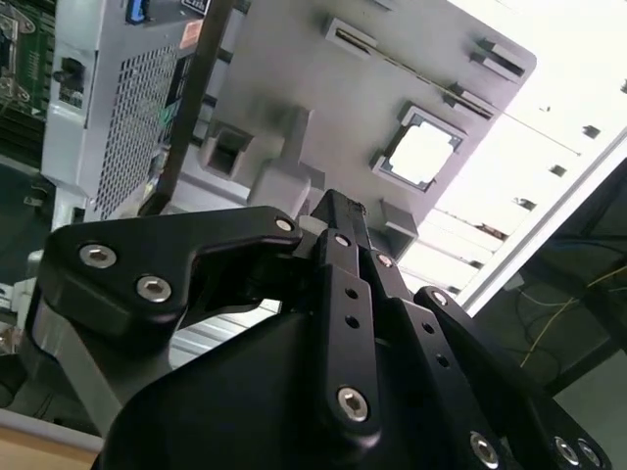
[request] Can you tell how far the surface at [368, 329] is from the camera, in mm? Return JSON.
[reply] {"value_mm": 83}
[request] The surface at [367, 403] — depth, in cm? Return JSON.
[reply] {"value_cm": 6.4}
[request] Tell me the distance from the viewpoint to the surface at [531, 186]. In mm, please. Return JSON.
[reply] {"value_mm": 360}
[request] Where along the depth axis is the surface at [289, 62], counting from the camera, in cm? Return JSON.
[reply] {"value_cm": 30.6}
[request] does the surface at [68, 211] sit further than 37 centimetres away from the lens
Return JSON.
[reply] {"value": false}
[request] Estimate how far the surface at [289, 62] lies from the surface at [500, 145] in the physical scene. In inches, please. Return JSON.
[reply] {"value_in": 7.7}
